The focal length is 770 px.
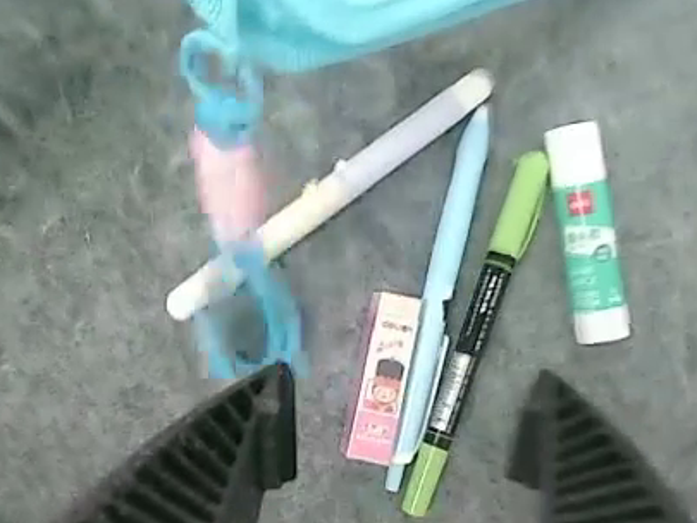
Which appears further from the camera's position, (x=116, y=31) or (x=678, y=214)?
(x=678, y=214)

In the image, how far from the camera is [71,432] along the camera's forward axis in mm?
267

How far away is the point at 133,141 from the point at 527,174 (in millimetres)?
145

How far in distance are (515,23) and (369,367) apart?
0.470 ft

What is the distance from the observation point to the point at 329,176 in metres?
0.28

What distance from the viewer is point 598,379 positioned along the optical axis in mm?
302

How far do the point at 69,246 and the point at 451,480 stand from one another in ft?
0.53

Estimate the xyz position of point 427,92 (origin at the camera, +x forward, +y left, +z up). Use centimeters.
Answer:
(29.2, -3.0, 6.4)

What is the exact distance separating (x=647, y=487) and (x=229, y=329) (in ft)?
0.65

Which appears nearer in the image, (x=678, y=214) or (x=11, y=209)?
(x=11, y=209)

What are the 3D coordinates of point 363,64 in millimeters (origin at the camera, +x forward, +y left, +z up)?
(288, -6, 73)

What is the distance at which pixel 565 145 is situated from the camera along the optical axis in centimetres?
29.6

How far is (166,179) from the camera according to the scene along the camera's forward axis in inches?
10.78

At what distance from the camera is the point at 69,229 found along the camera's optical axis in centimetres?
26.8

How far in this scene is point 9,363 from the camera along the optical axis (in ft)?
0.87

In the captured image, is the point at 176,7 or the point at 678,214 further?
the point at 678,214

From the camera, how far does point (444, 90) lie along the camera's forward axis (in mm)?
293

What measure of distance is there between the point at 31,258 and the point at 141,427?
0.07 m

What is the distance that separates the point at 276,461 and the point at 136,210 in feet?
0.56

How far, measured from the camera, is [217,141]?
0.28 meters

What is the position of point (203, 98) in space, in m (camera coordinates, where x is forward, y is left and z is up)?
(0.277, 0.051, 0.058)
